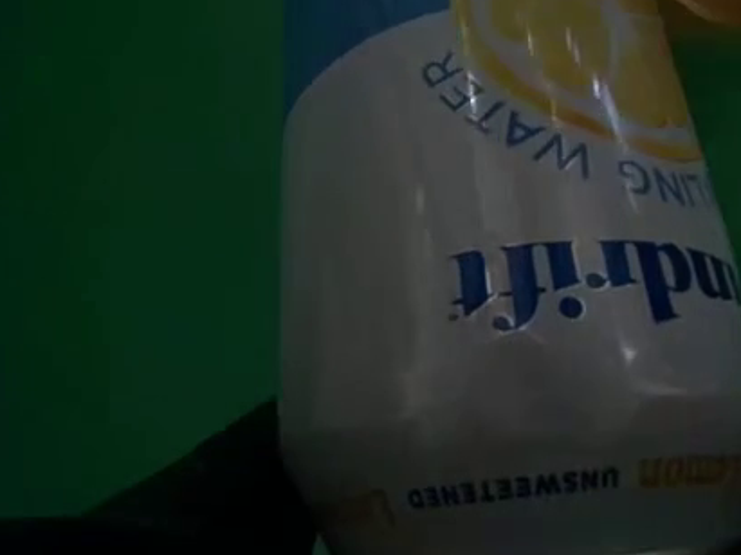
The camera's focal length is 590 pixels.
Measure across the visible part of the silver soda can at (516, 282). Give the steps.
Physical size ≈ 6.0 cm
Endpoints: (283, 282), (738, 282)
Apparent size = 738 - 283 = 455 px
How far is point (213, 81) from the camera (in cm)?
22.7
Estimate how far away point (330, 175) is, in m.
0.077
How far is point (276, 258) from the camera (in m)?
0.238
